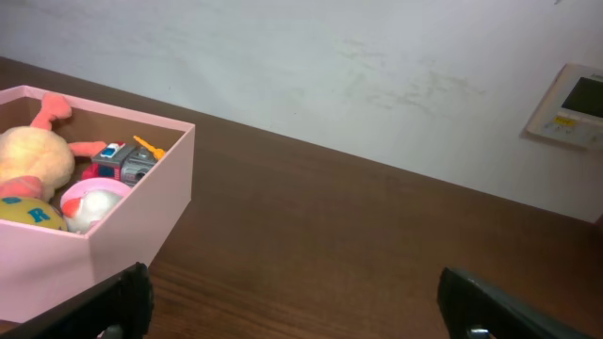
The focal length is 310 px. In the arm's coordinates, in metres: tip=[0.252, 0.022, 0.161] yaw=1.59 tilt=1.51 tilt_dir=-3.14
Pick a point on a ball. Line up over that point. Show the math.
Ball: pixel (24, 210)
Where the gripper would land: below the picture
Gap right in the picture ≈ -0.180 m
Gap up in the picture ≈ 0.107 m
Picture right, in the arm's axes = (cos(yaw), sin(yaw)) = (cos(1.59), sin(1.59)) = (-0.019, 1.000)
Picture up, in the arm's axes = (-sin(yaw), cos(yaw)) = (-1.000, -0.019)
Move = gap right * picture right + gap up * picture up = -0.180 * (-0.019, 1.000) + 0.107 * (-1.000, -0.019) = (-0.104, -0.182) m
Goal = tip + move = (0.252, 0.022) + (-0.104, -0.182) = (0.148, -0.160) m
Length of the move = sqrt((-0.104)^2 + (-0.182)^2) = 0.210 m
Lined up already (within 0.02 m)? 0.210 >= 0.02, so no
